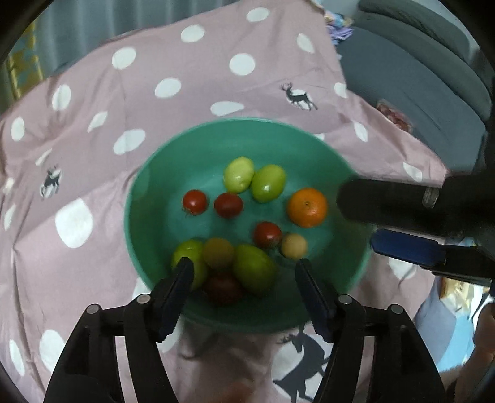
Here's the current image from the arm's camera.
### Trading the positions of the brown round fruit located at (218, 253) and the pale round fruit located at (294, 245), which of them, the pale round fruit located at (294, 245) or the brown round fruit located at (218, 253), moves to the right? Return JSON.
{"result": "the brown round fruit"}

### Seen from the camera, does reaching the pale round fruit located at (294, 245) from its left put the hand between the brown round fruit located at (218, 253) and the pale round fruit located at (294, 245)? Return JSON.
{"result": "yes"}

